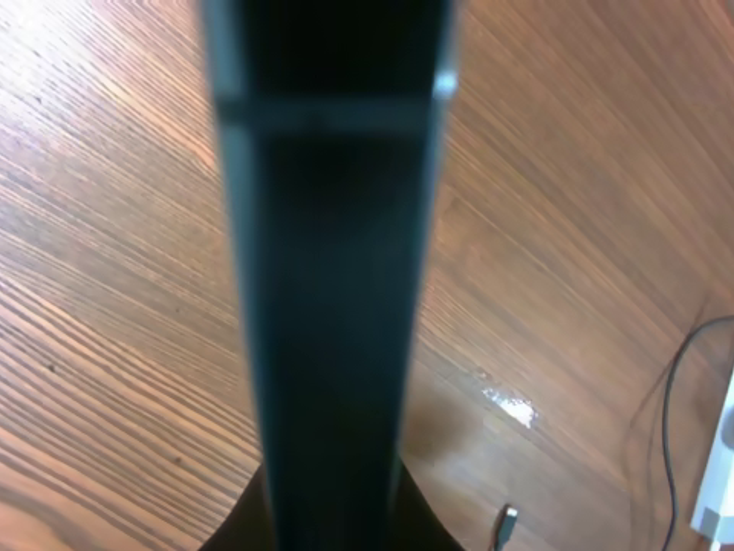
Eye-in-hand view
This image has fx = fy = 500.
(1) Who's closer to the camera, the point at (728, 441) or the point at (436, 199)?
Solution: point at (436, 199)
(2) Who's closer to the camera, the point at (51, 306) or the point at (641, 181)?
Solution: point at (51, 306)
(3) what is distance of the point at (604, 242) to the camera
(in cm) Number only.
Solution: 44.2
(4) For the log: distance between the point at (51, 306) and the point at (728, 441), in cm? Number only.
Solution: 61.8
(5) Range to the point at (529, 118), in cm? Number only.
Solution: 39.8
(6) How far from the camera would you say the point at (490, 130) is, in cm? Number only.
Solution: 38.7
